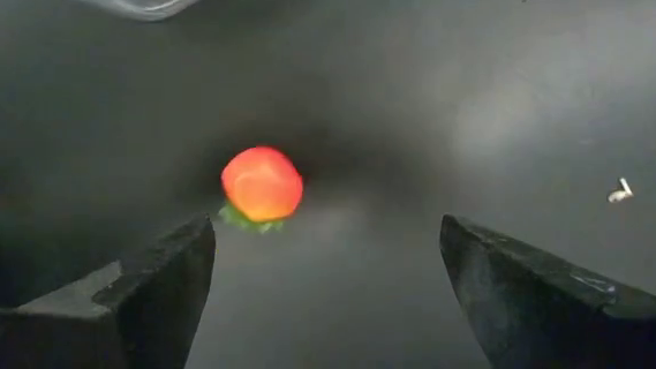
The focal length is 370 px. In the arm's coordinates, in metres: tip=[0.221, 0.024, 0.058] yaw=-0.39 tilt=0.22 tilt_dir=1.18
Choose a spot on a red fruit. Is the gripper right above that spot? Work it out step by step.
Red fruit: pixel (261, 178)
Spot straight below the gripper: (318, 187)
Offset right in the image ≈ -0.024 m
Offset up in the image ≈ 0.009 m
Image right, in the arm's axes = (cos(yaw), sin(yaw)) = (cos(-0.39), sin(-0.39)) = (0.925, -0.380)
Image up, in the arm's axes = (-sin(yaw), cos(yaw)) = (0.380, 0.925)
Move = offset right × image right + offset up × image up = -0.024 × (0.925, -0.380) + 0.009 × (0.380, 0.925) = (-0.019, 0.017) m
Goal = tip + move = (0.221, 0.024) + (-0.019, 0.017) = (0.202, 0.041) m
Length of the move = √((-0.019)² + 0.017²) = 0.025 m
Lined up (within 0.02 m)? 0.025 ≥ 0.02, so no
